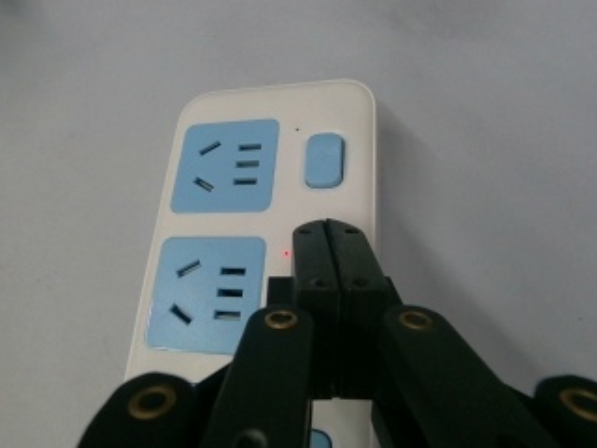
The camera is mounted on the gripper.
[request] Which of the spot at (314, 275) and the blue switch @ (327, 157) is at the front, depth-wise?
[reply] I'd say the spot at (314, 275).
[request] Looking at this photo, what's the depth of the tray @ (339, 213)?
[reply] I can't see the tray here.
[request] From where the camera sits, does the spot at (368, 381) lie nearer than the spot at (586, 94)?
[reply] yes
